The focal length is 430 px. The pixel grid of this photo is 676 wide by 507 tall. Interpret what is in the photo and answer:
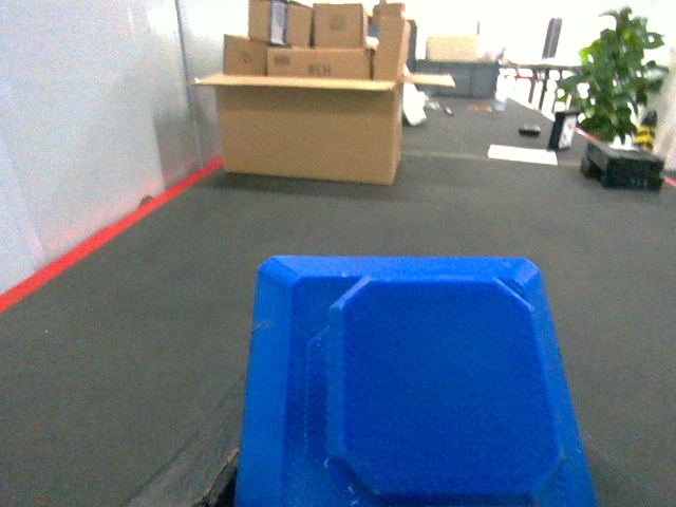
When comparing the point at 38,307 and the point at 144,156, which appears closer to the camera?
the point at 38,307

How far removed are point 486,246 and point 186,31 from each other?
90.3 centimetres

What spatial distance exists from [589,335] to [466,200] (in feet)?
1.710

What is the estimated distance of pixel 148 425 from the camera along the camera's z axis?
421 mm

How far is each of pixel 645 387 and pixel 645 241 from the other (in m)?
0.471

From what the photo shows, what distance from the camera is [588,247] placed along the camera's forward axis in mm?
806

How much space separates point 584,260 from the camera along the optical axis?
2.481 feet

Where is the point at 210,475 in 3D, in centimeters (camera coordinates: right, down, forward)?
(-2.0, 3.0, 6.1)

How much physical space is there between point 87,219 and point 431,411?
2.955ft

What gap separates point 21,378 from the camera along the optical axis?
0.476 metres

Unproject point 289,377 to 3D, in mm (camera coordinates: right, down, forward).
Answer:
(-9, 17, 64)

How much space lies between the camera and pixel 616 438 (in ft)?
1.365

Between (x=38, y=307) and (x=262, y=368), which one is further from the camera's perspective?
(x=38, y=307)

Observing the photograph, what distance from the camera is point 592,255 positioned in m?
0.778

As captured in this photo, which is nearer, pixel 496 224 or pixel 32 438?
pixel 32 438

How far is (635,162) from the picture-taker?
1082mm

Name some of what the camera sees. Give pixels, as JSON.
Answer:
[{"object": "cardboard box", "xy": [308, 126]}]

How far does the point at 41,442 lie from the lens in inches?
15.84
